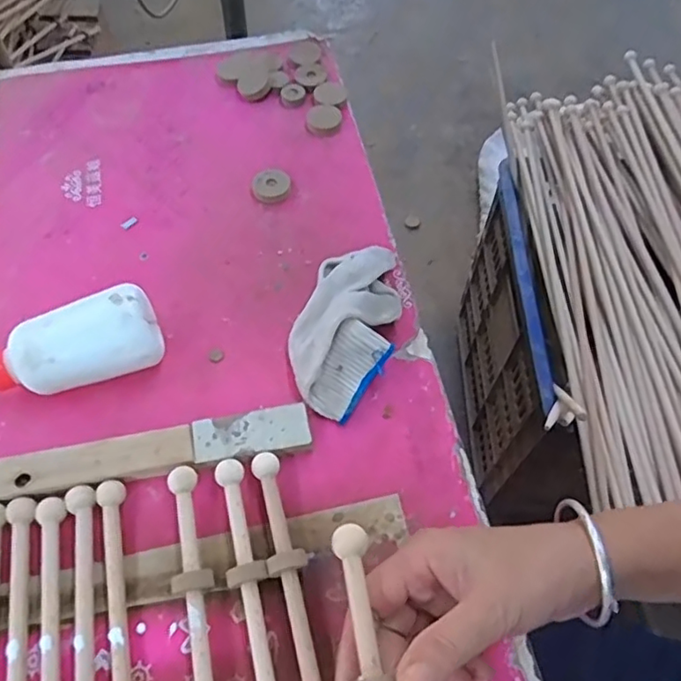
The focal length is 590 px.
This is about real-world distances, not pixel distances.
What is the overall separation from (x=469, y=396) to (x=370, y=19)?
1236mm

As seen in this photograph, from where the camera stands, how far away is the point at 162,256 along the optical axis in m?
0.518

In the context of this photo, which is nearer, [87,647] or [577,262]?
[87,647]

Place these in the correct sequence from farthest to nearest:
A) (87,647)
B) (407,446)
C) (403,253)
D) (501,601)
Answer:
(403,253) → (407,446) → (87,647) → (501,601)

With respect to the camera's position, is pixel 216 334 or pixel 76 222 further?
pixel 76 222

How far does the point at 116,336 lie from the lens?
42.0cm

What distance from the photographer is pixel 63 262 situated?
0.514 metres

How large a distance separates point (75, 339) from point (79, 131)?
0.273m

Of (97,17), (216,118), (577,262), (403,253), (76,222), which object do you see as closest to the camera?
(76,222)

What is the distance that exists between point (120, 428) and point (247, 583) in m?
0.148

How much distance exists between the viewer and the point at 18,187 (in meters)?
0.552

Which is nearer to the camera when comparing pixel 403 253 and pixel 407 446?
pixel 407 446

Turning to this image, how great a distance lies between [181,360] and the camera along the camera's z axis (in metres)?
0.466

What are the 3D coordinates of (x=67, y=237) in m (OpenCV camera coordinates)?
(-0.241, -0.091, 0.526)

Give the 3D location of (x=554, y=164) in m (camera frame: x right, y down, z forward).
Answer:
(0.325, -0.267, 0.892)

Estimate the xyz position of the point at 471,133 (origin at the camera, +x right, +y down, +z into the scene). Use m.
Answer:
(0.337, -0.532, 1.512)

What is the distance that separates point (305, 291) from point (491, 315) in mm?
584

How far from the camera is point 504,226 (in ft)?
3.023

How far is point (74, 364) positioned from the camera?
42.1 cm

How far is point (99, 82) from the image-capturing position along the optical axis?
61.9cm

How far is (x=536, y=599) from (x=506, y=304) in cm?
66.0

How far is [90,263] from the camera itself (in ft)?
1.683

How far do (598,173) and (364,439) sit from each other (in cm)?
66.2
